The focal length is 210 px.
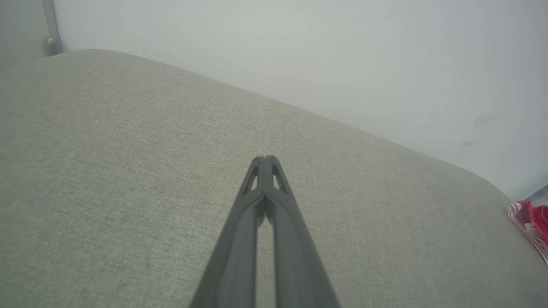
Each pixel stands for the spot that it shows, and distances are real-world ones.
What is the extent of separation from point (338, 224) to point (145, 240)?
194 mm

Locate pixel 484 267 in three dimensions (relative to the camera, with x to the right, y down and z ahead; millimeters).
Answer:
(286, 167, 267)

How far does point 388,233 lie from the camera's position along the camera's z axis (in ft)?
0.83

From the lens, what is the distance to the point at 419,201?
0.33 metres

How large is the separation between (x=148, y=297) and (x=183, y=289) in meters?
0.02

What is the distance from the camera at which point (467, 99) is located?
64.7cm

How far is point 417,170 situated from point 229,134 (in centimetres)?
37.0

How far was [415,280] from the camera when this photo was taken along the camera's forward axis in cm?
22.0

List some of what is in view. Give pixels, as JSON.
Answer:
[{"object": "garment", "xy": [531, 223]}]

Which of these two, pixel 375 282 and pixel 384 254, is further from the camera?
pixel 384 254

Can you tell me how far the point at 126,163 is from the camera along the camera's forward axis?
0.21 m

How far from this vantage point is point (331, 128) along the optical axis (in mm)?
439

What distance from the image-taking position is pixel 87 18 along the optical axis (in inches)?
22.92

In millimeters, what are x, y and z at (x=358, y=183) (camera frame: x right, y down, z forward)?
(124, 56, 311)

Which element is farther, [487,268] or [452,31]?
[452,31]

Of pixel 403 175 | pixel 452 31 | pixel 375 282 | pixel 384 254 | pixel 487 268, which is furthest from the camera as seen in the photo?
pixel 452 31

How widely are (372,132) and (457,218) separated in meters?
0.45

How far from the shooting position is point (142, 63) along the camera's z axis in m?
0.41
